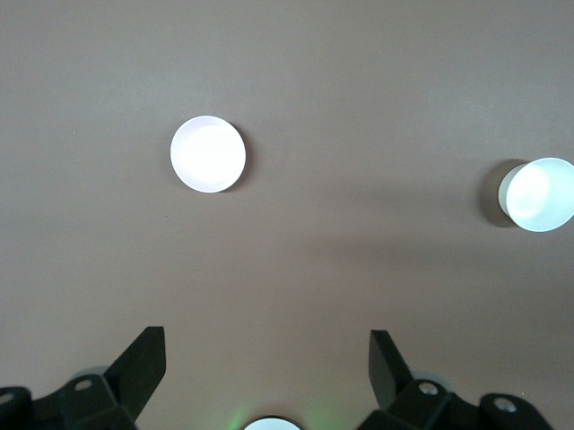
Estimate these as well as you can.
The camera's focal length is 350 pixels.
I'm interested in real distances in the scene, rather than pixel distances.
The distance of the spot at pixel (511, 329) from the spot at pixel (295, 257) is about 0.427m.
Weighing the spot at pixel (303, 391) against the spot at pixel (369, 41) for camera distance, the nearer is the spot at pixel (369, 41).
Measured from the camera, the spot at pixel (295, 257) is 0.628m away.
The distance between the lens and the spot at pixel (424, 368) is 0.664m.
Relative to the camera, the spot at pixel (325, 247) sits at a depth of 0.622m.
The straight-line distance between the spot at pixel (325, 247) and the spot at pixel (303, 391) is 0.298m.
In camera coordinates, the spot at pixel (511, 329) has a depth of 0.643m.
